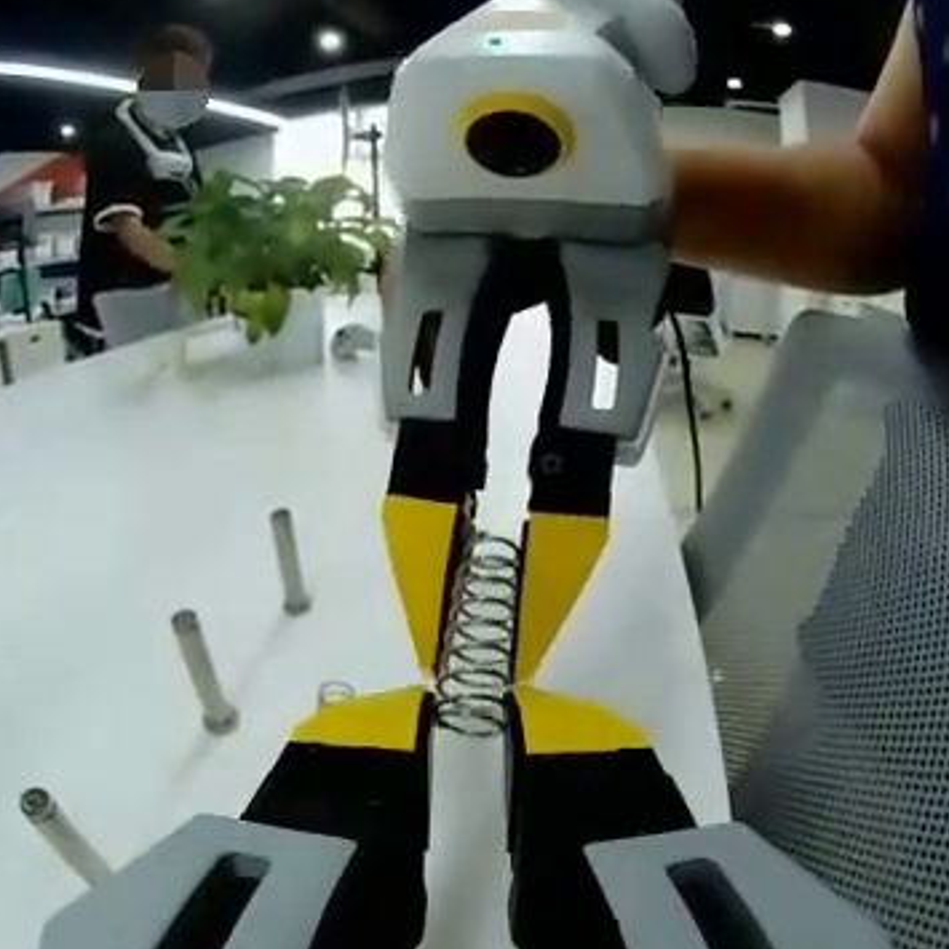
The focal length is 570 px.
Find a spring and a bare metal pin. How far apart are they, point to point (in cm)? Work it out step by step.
Spring: pixel (477, 661), depth: about 13.5 cm
Bare metal pin: pixel (215, 712), depth: about 19.3 cm
Gap in the image plane: about 12.3 cm
Depth gap = 19.3 - 13.5 = 5.8 cm
Straight-line distance = sqrt(gap in the image plane^2 + depth gap^2) = sqrt(12.3^2 + 5.8^2) = 13.6 cm
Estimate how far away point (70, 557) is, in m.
0.315
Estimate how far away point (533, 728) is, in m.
0.092
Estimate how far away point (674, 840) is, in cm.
5.2
